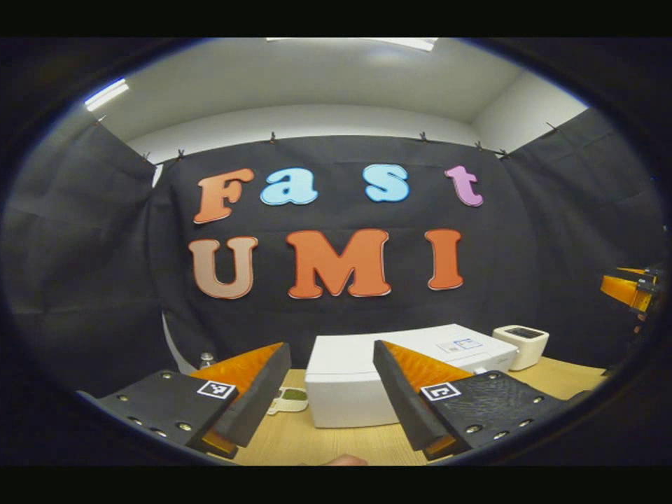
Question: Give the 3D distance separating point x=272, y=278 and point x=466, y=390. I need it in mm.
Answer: 680

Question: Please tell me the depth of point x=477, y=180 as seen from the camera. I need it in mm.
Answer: 723

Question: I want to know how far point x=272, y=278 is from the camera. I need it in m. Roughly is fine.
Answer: 0.69

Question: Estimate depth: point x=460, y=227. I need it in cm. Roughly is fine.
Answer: 70

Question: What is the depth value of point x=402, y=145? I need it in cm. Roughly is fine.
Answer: 73

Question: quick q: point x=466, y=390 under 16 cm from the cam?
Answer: yep

